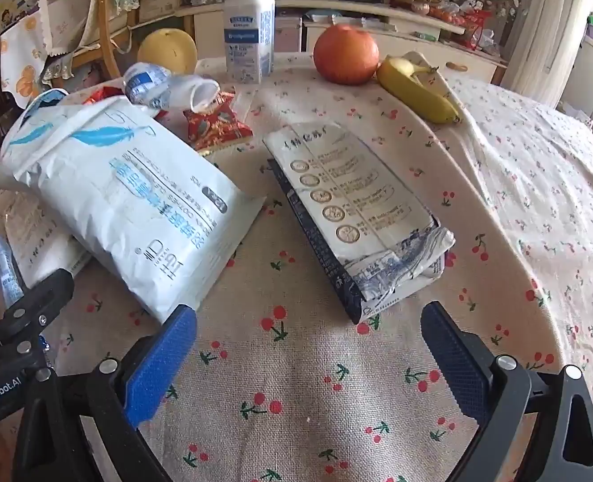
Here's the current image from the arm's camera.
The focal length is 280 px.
viewer distance to the spot at column 166, row 368: 8 centimetres
the spot at column 147, row 250 camera depth: 11 centimetres
nearer to lens (the spot at column 370, row 343 / the spot at column 180, row 334): The spot at column 180, row 334
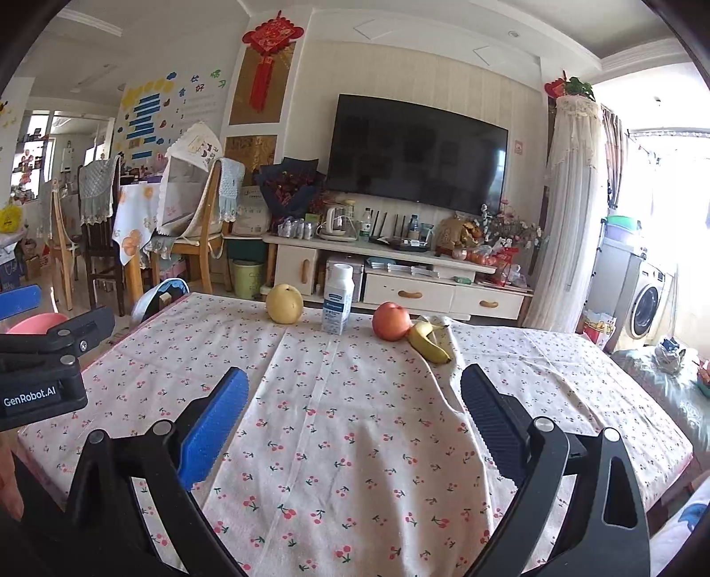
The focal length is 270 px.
viewer distance to the spot at column 400, row 174: 168 centimetres
the spot at column 316, row 241 camera depth: 158 centimetres
nearer to lens (the spot at column 203, row 440 / the spot at column 145, row 273): The spot at column 203, row 440
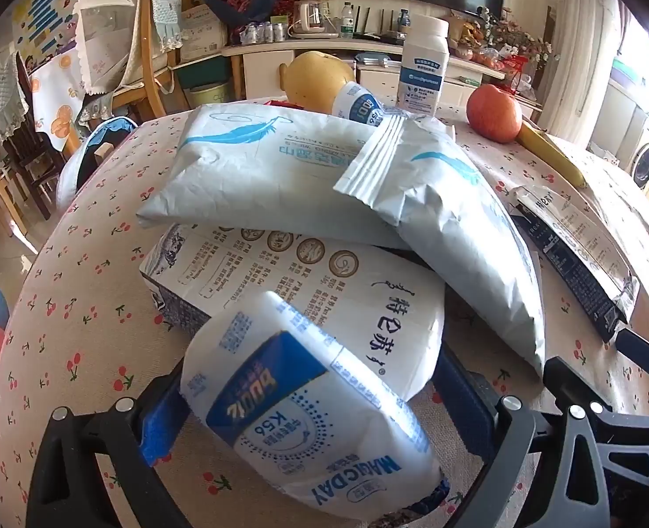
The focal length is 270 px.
viewer distance to the spot at column 322, row 109: 26 centimetres
the spot at column 290, row 334 camera depth: 6 centimetres
nearer to lens (the spot at column 159, row 101 / the spot at column 500, row 250): The spot at column 500, row 250
